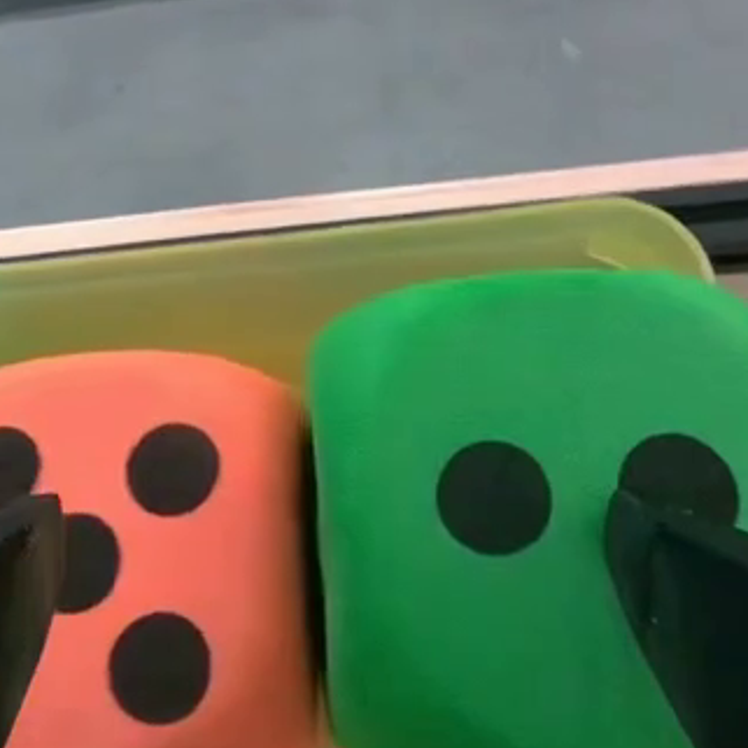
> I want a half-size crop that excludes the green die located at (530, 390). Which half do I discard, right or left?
right
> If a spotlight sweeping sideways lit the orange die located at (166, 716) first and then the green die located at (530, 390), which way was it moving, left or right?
right
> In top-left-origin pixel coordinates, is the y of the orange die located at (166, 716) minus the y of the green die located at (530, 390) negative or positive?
positive
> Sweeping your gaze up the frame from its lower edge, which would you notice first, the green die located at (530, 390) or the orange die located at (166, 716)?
the orange die
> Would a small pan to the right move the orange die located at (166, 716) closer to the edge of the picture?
yes
